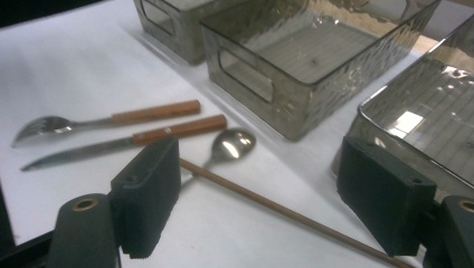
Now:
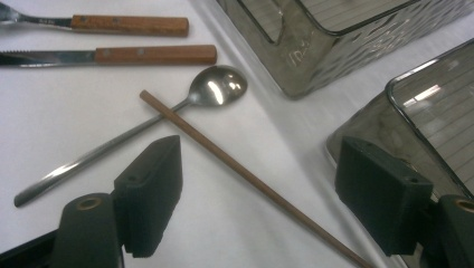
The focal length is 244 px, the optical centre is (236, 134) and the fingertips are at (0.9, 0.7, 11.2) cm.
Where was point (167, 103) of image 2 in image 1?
[195, 163]
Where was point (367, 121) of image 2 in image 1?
[356, 132]
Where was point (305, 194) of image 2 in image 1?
[327, 214]
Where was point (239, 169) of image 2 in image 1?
[266, 202]
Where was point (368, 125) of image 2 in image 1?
[360, 133]
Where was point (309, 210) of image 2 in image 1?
[335, 225]
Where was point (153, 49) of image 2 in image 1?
[177, 126]
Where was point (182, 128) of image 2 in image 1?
[213, 180]
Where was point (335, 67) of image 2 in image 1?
[320, 109]
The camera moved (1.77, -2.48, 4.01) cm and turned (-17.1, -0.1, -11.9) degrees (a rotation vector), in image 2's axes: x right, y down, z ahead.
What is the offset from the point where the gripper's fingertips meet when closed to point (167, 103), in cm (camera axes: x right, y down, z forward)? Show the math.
Match in image 1: (195, 163)
Lens distortion: small
With the camera's turn undone = (195, 163) rotated by (17.1, 0.1, 11.9) degrees = (197, 81)
Shift in x = 197 − 167 = 30 px
Pixels from centre = 197 − 236 = -39 px
Depth = (focal length × move right − pixels from centre × move ahead) ÷ shift = (244 × 1.77 − (-39) × 4.01) ÷ 30 = (431.88 − (-156.39)) ÷ 30 = 588.27 ÷ 30 = 19.6 cm
Right of the camera = (x − centre x) × depth ÷ focal length = (167 − 236) × 19.6 ÷ 244 = -5.5 cm
Down from the camera = (y − centre y) × depth ÷ focal length = (103 − 134) × 19.6 ÷ 244 = -2.5 cm
From the fingertips = (right, down, depth) − fingertips = (-5.5, -2.5, 19.6) − (0.9, 0.7, 11.2) = (-6.4, -3.2, 8.4) cm
Between the fingers? no
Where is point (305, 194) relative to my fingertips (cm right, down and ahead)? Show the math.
Match in image 1: (327, 214)
Lens distortion: small
With the camera's turn undone = (327, 214) rotated by (17.1, 0.1, 11.9) degrees = (312, 155)
Shift in y = 155 − 194 = -39 px
Pixels from centre = 155 − 134 = 21 px
Depth = (focal length × move down − pixels from centre × move ahead) ÷ shift = (244 × (-2.48) − 21 × 4.01) ÷ (-39) = (-605.12 − 84.21) ÷ (-39) = -689.33 ÷ (-39) = 17.7 cm
Right of the camera = (x − centre x) × depth ÷ focal length = (305 − 236) × 17.7 ÷ 244 = 5.0 cm
Down from the camera = (y − centre y) × depth ÷ focal length = (194 − 134) × 17.7 ÷ 244 = 4.4 cm
From the fingertips = (right, down, depth) − fingertips = (5.0, 4.4, 17.7) − (0.9, 0.7, 11.2) = (4.1, 3.7, 6.5) cm
Between the fingers? no
